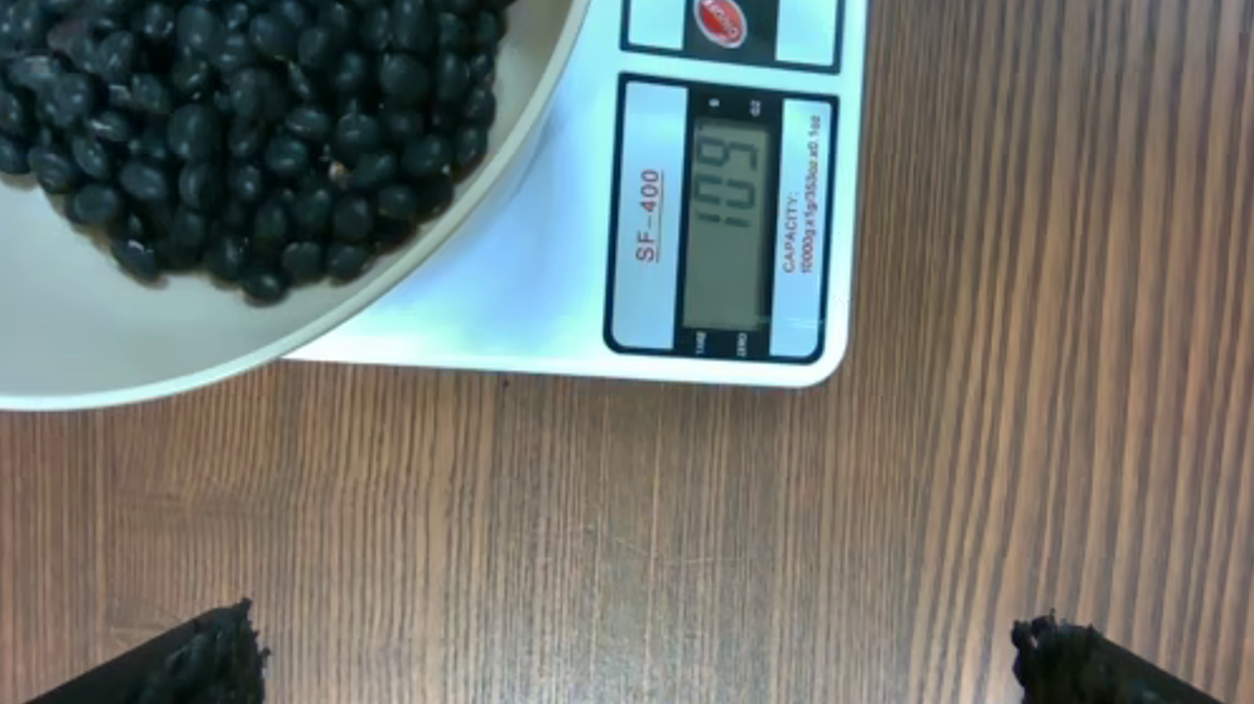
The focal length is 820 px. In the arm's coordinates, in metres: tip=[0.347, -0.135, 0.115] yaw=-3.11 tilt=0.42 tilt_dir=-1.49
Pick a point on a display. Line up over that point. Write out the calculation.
Display: pixel (722, 306)
Going straight down, the gripper lands at: (667, 478)
Error right in the picture ≈ 0.013 m
Error up in the picture ≈ 0.046 m
Picture right, in the arm's axes = (cos(yaw), sin(yaw)) = (cos(-3.11), sin(-3.11)) = (-1.000, -0.032)
Picture up, in the arm's axes = (-sin(yaw), cos(yaw)) = (0.032, -1.000)
Move = error right * picture right + error up * picture up = 0.013 * (-1.000, -0.032) + 0.046 * (0.032, -1.000) = (-0.012, -0.046) m
Target = tip + move = (0.347, -0.135) + (-0.012, -0.046) = (0.335, -0.181) m
Length of the move = sqrt((-0.012)^2 + (-0.046)^2) = 0.048 m
Lined up before moving (within 0.02 m)? 0.048 >= 0.02, so no
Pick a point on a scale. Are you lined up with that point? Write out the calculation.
Scale: pixel (654, 266)
Going straight down, the gripper lands at: (667, 478)
Error right in the picture ≈ -0.003 m
Error up in the picture ≈ 0.055 m
Picture right, in the arm's axes = (cos(yaw), sin(yaw)) = (cos(-3.11), sin(-3.11)) = (-1.000, -0.032)
Picture up, in the arm's axes = (-sin(yaw), cos(yaw)) = (0.032, -1.000)
Move = error right * picture right + error up * picture up = -0.003 * (-1.000, -0.032) + 0.055 * (0.032, -1.000) = (0.005, -0.055) m
Target = tip + move = (0.347, -0.135) + (0.005, -0.055) = (0.352, -0.190) m
Length of the move = sqrt(0.005^2 + (-0.055)^2) = 0.055 m
Lined up (within 0.02 m)? 0.055 >= 0.02, so no
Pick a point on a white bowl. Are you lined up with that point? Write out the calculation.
White bowl: pixel (6, 324)
Going straight down, the gripper lands at: (667, 478)
Error right in the picture ≈ -0.118 m
Error up in the picture ≈ 0.038 m
Picture right, in the arm's axes = (cos(yaw), sin(yaw)) = (cos(-3.11), sin(-3.11)) = (-1.000, -0.032)
Picture up, in the arm's axes = (-sin(yaw), cos(yaw)) = (0.032, -1.000)
Move = error right * picture right + error up * picture up = -0.118 * (-1.000, -0.032) + 0.038 * (0.032, -1.000) = (0.119, -0.034) m
Target = tip + move = (0.347, -0.135) + (0.119, -0.034) = (0.466, -0.169) m
Length of the move = sqrt(0.119^2 + (-0.034)^2) = 0.124 m
Lined up (within 0.02 m)? 0.124 >= 0.02, so no
